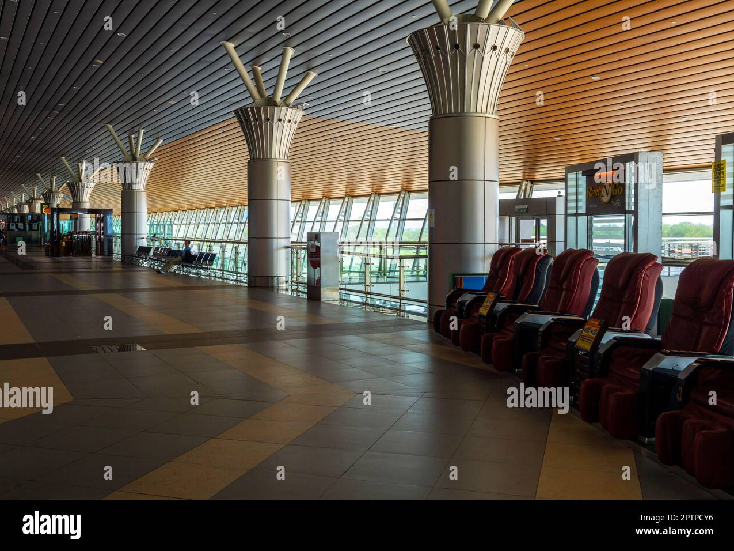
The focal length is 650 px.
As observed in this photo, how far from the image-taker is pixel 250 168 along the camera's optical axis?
1507 centimetres

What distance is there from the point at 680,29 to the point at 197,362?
8.13 m

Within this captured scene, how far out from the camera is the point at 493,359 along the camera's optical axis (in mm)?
6178

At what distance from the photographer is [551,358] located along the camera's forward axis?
5.11 meters

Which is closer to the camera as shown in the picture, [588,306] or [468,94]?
[588,306]

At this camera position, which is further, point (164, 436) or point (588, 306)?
point (588, 306)

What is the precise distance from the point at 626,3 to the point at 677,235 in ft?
40.0

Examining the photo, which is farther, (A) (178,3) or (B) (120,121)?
(B) (120,121)

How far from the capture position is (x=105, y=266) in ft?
77.1

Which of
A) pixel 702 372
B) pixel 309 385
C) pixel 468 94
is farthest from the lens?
pixel 468 94

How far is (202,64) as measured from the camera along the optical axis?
44.9ft

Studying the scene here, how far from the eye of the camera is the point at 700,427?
3318mm

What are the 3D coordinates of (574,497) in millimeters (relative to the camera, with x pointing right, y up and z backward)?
(1053, -1128, -3327)

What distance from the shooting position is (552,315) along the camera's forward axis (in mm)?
5709

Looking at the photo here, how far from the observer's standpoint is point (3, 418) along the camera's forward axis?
184 inches

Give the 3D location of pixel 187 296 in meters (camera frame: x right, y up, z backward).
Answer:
(-3.64, -0.43, -13.33)

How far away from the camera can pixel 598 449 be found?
162 inches

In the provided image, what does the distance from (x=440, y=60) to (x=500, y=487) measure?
639cm

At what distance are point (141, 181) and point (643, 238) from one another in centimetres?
2104

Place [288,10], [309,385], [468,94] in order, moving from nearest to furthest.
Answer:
[309,385], [468,94], [288,10]

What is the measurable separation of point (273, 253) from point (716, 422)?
12.6 m

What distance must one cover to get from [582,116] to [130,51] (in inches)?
375

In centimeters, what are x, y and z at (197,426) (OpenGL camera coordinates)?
(-117, -104, -451)
